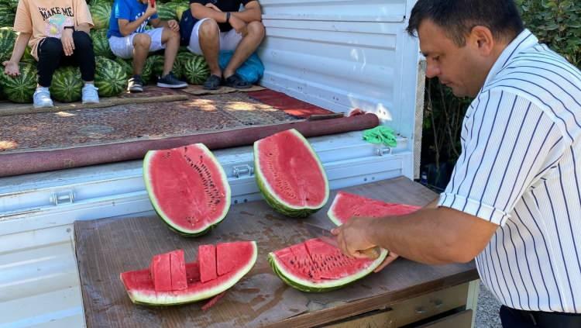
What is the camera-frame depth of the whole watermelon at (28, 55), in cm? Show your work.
Opposite edges: (28, 46), (25, 62)
True size across the line of sight ≈ 15.1 cm
Size in the image = √((28 − 25)² + (62 − 46)²) = 16 px
Focal length ≈ 500 px
Distance = focal length × true size ÷ size in the image = 500 × 15.1 ÷ 16 = 471.9 cm
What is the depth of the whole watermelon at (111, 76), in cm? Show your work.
Opposite edges: (108, 58), (108, 97)
True size across the line of sight ≈ 33.7 cm
Size in the image = 97 − 58 = 39 px
Distance = focal length × true size ÷ size in the image = 500 × 33.7 ÷ 39 = 432.1 cm
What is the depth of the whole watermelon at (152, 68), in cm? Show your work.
Opposite edges: (156, 54), (151, 81)
True size across the line of sight ≈ 27.9 cm
Size in the image = √((156 − 151)² + (81 − 54)²) = 27 px
Distance = focal length × true size ÷ size in the image = 500 × 27.9 ÷ 27 = 516.7 cm
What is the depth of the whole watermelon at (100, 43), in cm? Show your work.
Opposite edges: (97, 29), (105, 56)
True size across the line of sight ≈ 28.8 cm
Size in the image = √((105 − 97)² + (56 − 29)²) = 28 px
Distance = focal length × true size ÷ size in the image = 500 × 28.8 ÷ 28 = 514.3 cm
